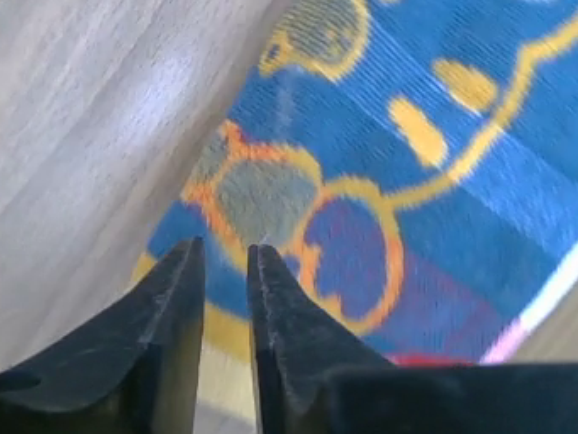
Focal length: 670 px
Measured from the camera, pixel (205, 373) is 22 centimeters away.
The estimated distance from pixel (333, 329) to pixel (217, 375) is 14 centimeters.
Pixel (568, 153) has a depth from the camera of 21 centimeters.
The distance between the camera and pixel (248, 19) comes out to 20 centimeters.
Between pixel (333, 329) and pixel (217, 375), the one that comes first in depth is pixel (333, 329).
